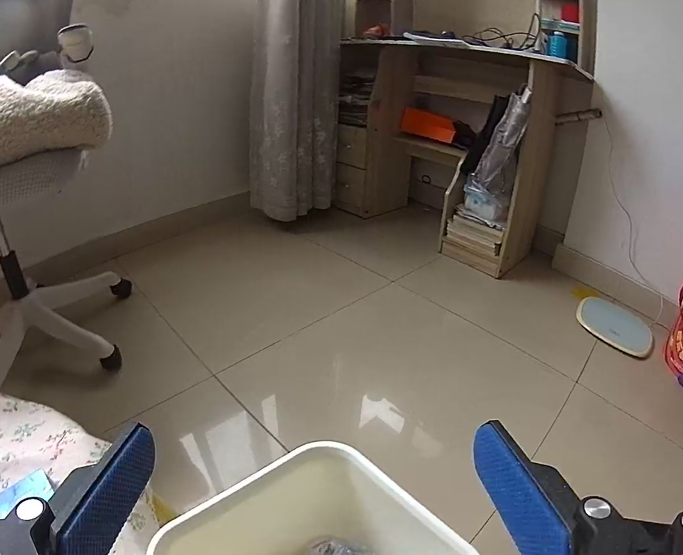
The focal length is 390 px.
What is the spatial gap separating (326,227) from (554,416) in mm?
1044

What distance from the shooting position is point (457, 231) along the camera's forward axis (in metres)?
1.28

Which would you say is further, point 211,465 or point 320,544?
point 211,465

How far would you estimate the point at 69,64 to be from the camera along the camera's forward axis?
0.62 metres

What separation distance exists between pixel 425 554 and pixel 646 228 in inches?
48.83

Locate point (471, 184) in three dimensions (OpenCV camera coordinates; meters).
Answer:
(0.420, -0.306, 1.204)

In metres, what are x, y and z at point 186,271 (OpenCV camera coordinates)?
(-0.484, -0.027, 1.170)

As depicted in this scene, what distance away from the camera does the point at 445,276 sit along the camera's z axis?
1.21 metres

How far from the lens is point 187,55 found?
1160mm

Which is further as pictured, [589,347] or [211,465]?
[589,347]

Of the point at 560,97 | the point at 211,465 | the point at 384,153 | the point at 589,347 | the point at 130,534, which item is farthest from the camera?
the point at 384,153

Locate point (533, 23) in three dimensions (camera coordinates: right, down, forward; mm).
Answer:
(665, -886, 1025)

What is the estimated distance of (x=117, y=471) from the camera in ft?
0.26

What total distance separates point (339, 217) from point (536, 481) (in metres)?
1.53

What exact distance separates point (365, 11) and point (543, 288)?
139.8 centimetres

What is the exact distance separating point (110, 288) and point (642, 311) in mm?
1705

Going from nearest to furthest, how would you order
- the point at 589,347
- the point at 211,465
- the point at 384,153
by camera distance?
the point at 211,465 → the point at 589,347 → the point at 384,153

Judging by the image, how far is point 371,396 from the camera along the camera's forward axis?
2.526ft

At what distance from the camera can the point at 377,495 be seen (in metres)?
0.33

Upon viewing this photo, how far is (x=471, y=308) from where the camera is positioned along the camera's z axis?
3.490 feet

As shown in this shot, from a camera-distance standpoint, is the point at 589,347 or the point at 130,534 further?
the point at 589,347

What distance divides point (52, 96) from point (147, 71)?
29.72 inches

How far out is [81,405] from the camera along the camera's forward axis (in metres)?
0.67
